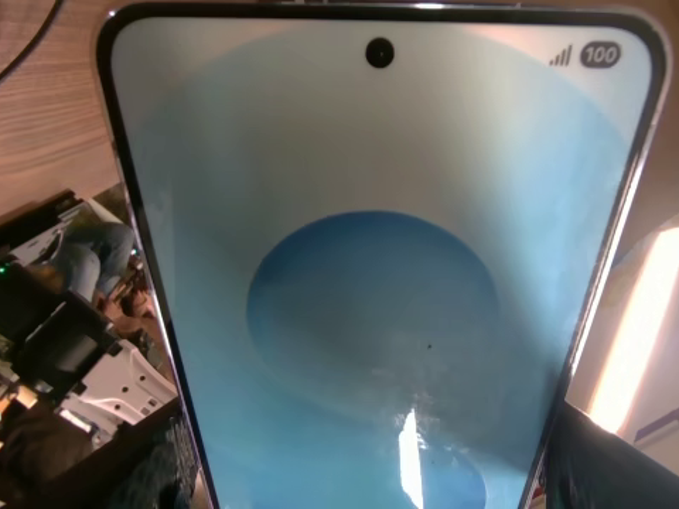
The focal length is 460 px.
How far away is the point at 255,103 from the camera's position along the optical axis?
6.1 centimetres

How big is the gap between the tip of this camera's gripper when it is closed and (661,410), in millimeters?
2642

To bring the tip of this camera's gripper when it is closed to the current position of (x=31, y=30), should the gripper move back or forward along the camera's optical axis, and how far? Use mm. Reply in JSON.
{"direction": "forward", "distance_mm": 197}

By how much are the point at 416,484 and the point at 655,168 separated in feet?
3.10

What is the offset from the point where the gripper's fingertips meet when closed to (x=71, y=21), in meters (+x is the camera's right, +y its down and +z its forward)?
(-0.184, -0.189, 0.222)

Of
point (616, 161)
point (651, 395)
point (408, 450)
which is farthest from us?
point (651, 395)

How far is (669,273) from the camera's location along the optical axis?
7.153 ft

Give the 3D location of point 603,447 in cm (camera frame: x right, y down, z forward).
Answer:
(4.0, 2.9, 6.6)

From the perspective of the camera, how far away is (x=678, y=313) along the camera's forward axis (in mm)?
2272

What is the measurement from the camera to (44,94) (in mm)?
360

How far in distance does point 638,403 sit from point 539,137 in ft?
8.89

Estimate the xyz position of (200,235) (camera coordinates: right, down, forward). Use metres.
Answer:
(-0.021, -0.003, 0.071)

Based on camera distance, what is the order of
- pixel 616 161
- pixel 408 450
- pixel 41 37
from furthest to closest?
pixel 41 37 → pixel 408 450 → pixel 616 161

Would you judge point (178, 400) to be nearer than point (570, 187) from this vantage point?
No

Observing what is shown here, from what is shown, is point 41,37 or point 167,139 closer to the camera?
point 167,139

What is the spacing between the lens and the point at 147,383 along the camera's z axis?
48.8 cm

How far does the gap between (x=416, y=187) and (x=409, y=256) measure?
11 mm

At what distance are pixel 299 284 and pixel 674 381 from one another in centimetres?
270.3

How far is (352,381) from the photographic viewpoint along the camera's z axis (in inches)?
3.15

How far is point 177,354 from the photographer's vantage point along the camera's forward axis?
0.08m

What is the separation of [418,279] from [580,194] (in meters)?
0.03

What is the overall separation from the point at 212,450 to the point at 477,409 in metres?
0.05

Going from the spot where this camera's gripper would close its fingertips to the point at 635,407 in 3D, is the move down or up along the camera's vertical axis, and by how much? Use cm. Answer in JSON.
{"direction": "down", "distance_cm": 74.1}

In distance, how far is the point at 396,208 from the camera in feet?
0.22

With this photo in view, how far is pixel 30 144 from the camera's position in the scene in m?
0.41

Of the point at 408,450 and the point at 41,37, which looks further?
the point at 41,37

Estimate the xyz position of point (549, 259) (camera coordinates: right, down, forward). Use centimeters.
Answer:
(3.2, 0.1, 6.7)
